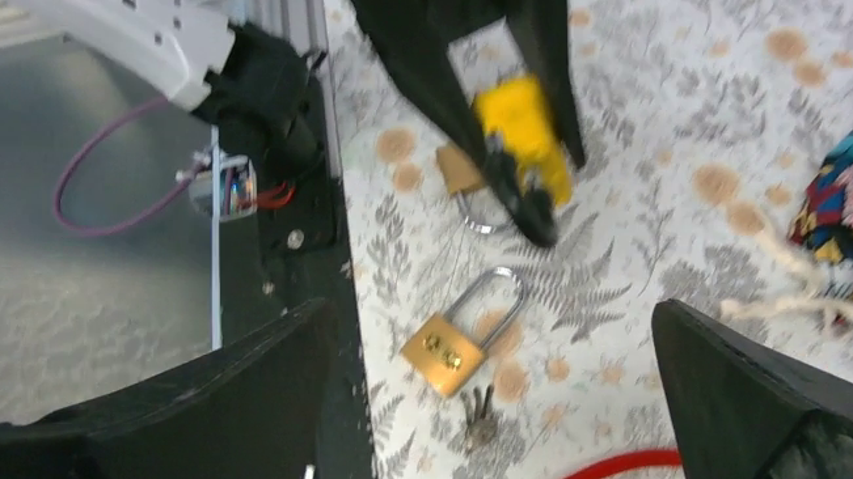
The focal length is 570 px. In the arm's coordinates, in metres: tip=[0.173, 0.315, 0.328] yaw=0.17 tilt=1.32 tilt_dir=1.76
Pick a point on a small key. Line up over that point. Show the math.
Small key: at (482, 424)
Going straight down, the gripper lands at: (531, 442)
Offset right in the picture ~ -0.037 m
Offset up in the picture ~ 0.013 m
Picture right, in the arm's axes = (cos(yaw), sin(yaw)) = (cos(0.17), sin(0.17)) = (0.986, 0.169)
Picture up, in the arm's axes = (-sin(yaw), cos(yaw)) = (-0.169, 0.986)
Move = offset right * picture right + offset up * picture up = -0.037 * (0.986, 0.169) + 0.013 * (-0.169, 0.986) = (-0.039, 0.007) m
Goal = tip + move = (0.173, 0.315) + (-0.039, 0.007) = (0.134, 0.322) m
Distance to move = sqrt((-0.039)**2 + 0.007**2) = 0.040 m
Lined up already (within 0.02 m)? 0.040 >= 0.02, so no
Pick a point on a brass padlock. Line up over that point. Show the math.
Brass padlock: at (440, 350)
Going straight down, the gripper lands at: (531, 442)
Offset right in the picture ~ -0.070 m
Offset up in the picture ~ 0.071 m
Picture right, in the arm's axes = (cos(yaw), sin(yaw)) = (cos(0.17), sin(0.17)) = (0.986, 0.169)
Picture up, in the arm's axes = (-sin(yaw), cos(yaw)) = (-0.169, 0.986)
Move = offset right * picture right + offset up * picture up = -0.070 * (0.986, 0.169) + 0.071 * (-0.169, 0.986) = (-0.081, 0.058) m
Goal = tip + move = (0.173, 0.315) + (-0.081, 0.058) = (0.092, 0.373) m
Distance to move = sqrt((-0.081)**2 + 0.058**2) = 0.100 m
Lined up already (within 0.02 m)? 0.100 >= 0.02, so no
